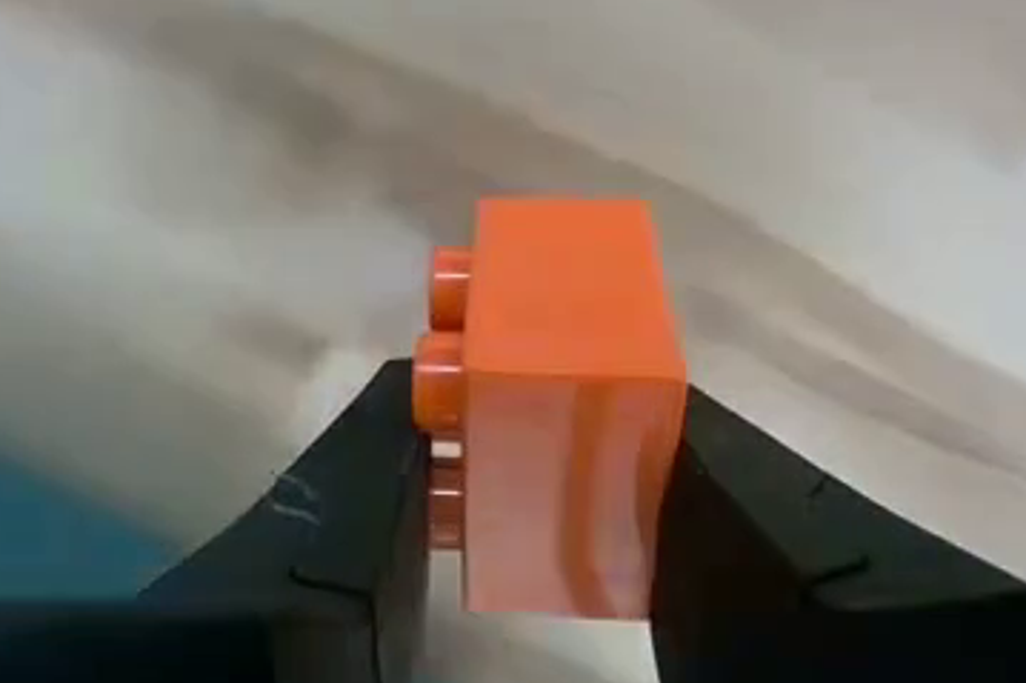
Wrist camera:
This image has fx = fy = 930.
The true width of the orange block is 2.4 centimeters.
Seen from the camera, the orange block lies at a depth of 8.1 centimeters.
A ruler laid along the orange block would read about 4.3 centimeters.
